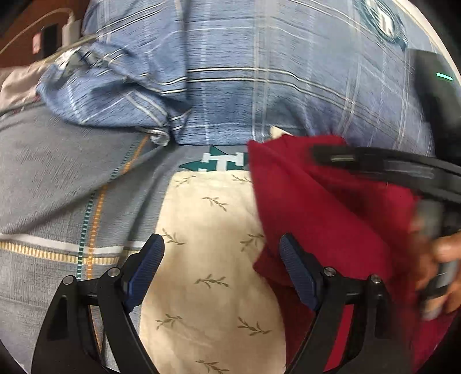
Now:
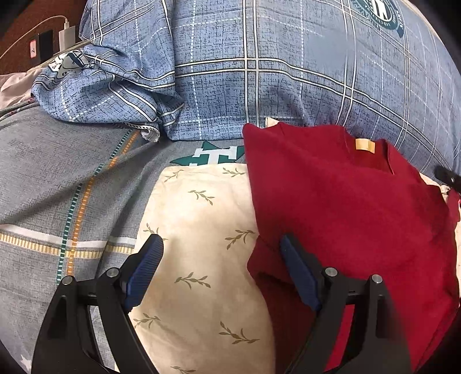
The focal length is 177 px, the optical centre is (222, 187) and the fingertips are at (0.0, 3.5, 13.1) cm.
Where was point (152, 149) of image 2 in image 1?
[161, 153]
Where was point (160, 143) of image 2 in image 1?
[168, 146]
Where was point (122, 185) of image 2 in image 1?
[134, 190]
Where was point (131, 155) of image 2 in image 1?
[142, 159]
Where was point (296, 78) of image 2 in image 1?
[302, 91]
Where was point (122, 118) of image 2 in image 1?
[133, 122]
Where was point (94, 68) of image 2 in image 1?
[101, 67]
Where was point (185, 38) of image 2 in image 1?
[197, 42]
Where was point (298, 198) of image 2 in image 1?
[301, 206]
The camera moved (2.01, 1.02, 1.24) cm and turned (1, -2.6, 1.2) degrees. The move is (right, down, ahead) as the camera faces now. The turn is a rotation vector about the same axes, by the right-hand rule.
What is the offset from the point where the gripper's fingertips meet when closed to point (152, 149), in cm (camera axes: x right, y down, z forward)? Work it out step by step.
Match in image 1: (161, 153)
Lens distortion: too large to triangulate
Estimated depth ≈ 21.9 cm
Right of the camera ≈ -9.3 cm
Down from the camera ≈ -5.2 cm
Offset = (right, down, depth) − fingertips = (-9.3, -5.2, 21.9) − (0.0, 3.5, 13.1) = (-9.3, -8.7, 8.8) cm
Between the fingers? no
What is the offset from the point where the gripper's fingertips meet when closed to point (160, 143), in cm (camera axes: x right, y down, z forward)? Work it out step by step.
Match in image 1: (168, 146)
Lens distortion: too large to triangulate
Estimated depth ≈ 23.3 cm
Right of the camera ≈ -8.7 cm
Down from the camera ≈ -6.3 cm
Offset = (right, down, depth) − fingertips = (-8.7, -6.3, 23.3) − (0.0, 3.5, 13.1) = (-8.7, -9.8, 10.2) cm
Between the fingers? no
